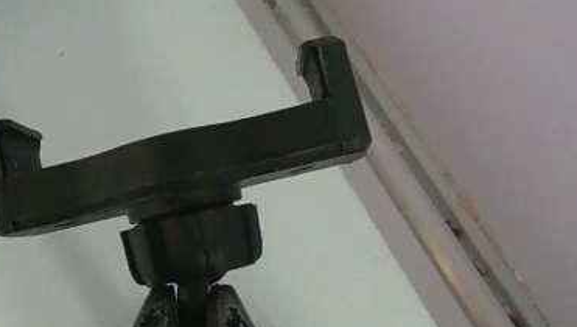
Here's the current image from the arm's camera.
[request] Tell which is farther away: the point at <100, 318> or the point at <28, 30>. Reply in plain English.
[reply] In this photo, of the point at <100, 318> and the point at <28, 30>, the more distant one is the point at <28, 30>.
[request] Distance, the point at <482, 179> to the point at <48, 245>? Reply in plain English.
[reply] In the real scene, the point at <482, 179> and the point at <48, 245> are separated by 25.3 centimetres, point to point.
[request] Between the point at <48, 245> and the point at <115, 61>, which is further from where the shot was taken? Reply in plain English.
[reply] Between the point at <115, 61> and the point at <48, 245>, the one lying at greater depth is the point at <115, 61>.
